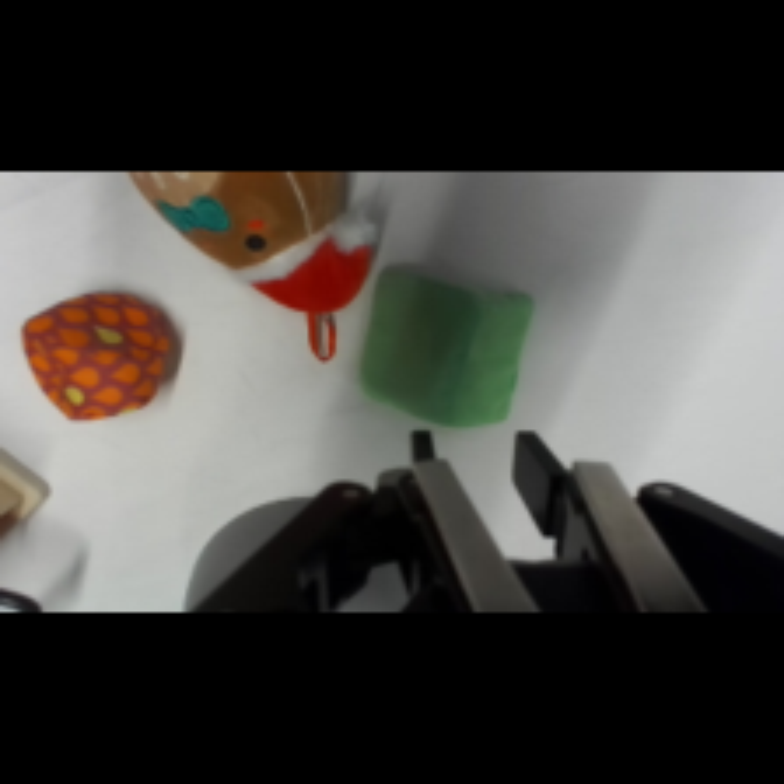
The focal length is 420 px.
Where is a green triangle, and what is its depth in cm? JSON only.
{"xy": [446, 344], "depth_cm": 23.0}
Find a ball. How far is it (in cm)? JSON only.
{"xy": [103, 351], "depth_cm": 21.3}
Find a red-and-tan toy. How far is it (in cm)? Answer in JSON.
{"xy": [281, 236], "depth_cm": 19.0}
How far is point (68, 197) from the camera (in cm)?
23.4
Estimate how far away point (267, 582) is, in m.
0.080
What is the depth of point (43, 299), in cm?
24.7
